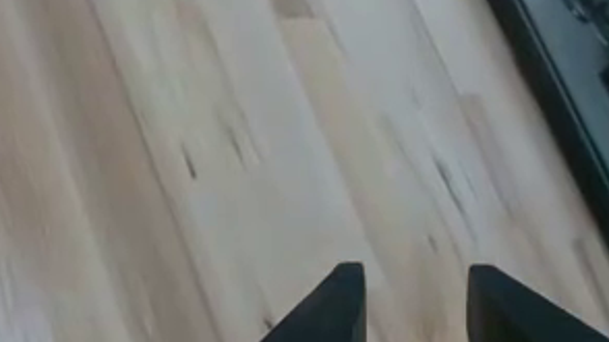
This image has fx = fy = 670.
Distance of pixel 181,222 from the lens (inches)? Approx. 10.9 inches.
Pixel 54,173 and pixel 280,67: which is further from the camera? Pixel 280,67.
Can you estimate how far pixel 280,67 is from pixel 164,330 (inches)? Approx. 6.0 inches.
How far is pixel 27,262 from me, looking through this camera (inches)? Approx. 9.2 inches.
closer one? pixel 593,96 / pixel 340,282 Pixel 340,282.
